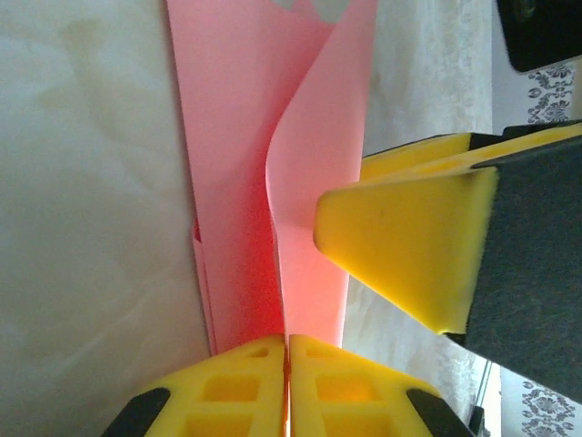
Prompt: Identify the one closer to the camera: pixel [553, 335] or the paper at [313, 146].
Response: pixel [553, 335]

Prompt: depth from camera for pixel [464, 137]
Use cm.
Response: 12.6

Prompt: From the camera, how far is pixel [418, 314], in cm?
Response: 7.3

Prompt: How far from the camera would you say pixel [154, 40] is, in cm?
Response: 7.7

